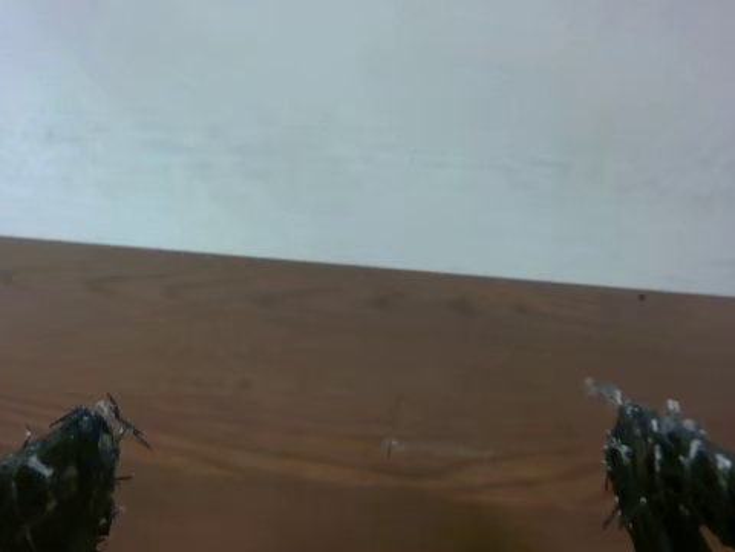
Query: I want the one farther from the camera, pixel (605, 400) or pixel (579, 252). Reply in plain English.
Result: Comparing pixel (579, 252) and pixel (605, 400), the more distant object is pixel (579, 252).
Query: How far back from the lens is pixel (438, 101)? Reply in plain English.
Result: Pixel (438, 101) appears at a camera distance of 56.2 centimetres.
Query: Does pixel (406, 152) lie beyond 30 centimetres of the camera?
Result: yes
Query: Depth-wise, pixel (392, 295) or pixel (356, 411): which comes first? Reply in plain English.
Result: Of pixel (392, 295) and pixel (356, 411), the lower depth value goes to pixel (356, 411).
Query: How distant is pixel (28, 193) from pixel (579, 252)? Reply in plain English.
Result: Pixel (579, 252) and pixel (28, 193) sit about 71.6 centimetres from each other.
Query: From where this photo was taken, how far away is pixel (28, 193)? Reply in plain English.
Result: Pixel (28, 193) has a depth from the camera of 63.4 centimetres.
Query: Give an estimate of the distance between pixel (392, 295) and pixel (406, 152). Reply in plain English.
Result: Pixel (406, 152) lies at a distance from pixel (392, 295) of about 16.9 centimetres.
